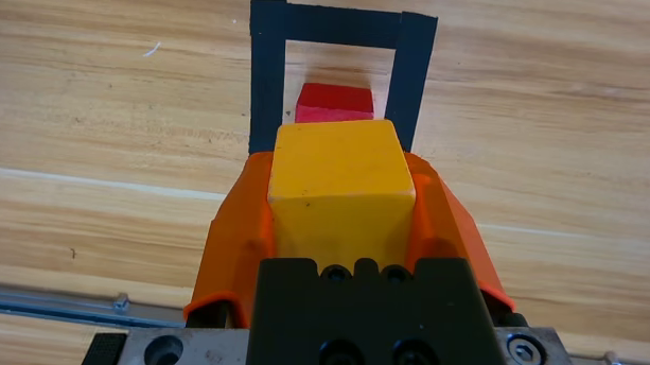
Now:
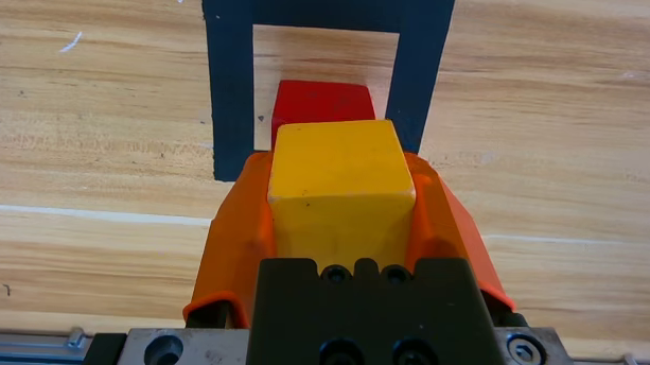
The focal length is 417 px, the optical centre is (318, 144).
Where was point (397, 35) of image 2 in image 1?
[393, 51]
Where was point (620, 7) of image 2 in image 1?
[565, 34]
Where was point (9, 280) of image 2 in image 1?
[75, 245]
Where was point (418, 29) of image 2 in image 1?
[409, 46]
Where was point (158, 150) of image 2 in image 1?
[207, 136]
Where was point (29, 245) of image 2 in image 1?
[95, 214]
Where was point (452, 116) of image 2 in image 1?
[438, 116]
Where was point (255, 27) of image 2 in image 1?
[287, 41]
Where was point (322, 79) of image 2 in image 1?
[336, 83]
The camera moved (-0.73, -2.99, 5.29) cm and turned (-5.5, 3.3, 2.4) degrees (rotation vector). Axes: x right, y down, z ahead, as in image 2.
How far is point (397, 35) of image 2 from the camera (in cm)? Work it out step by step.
Match in image 1: (393, 51)
Lens distortion: small
Without the rotation = (393, 51) rotated by (5.5, -3.3, -2.4) degrees = (365, 6)
Shift in x = 365 − 397 = -32 px
Pixels from centre = 365 − 318 = 47 px
Depth = (focal length × move right − pixels from centre × move ahead) ÷ shift = (417 × (-0.73) − 47 × 5.29) ÷ (-32) = (-304.41 − 248.63) ÷ (-32) = -553.04 ÷ (-32) = 17.3 cm
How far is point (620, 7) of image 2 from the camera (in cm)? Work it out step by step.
Match in image 1: (565, 34)
Lens distortion: small
Without the rotation = (565, 34) rotated by (5.5, -3.3, -2.4) degrees = (535, -16)
Shift in x = 535 − 620 = -85 px
Pixels from centre = 535 − 318 = 217 px
Depth = (focal length × move right − pixels from centre × move ahead) ÷ shift = (417 × (-0.73) − 217 × 5.29) ÷ (-85) = (-304.41 − 1147.93) ÷ (-85) = -1452.34 ÷ (-85) = 17.1 cm
